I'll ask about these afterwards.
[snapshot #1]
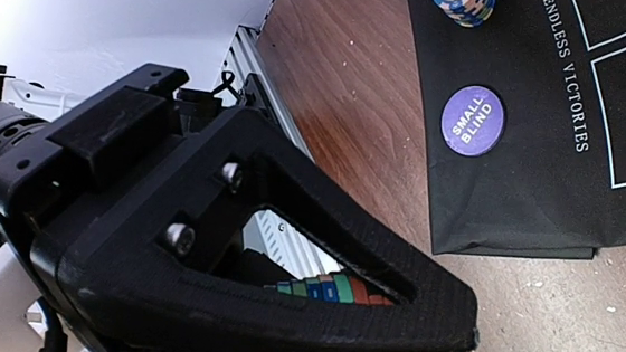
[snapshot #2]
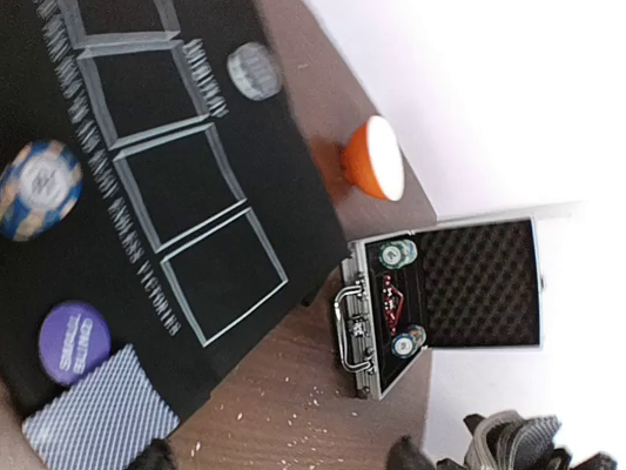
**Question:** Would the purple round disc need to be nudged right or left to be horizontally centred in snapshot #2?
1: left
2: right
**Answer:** 2: right

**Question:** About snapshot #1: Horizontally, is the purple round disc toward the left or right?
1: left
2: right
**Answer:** 2: right

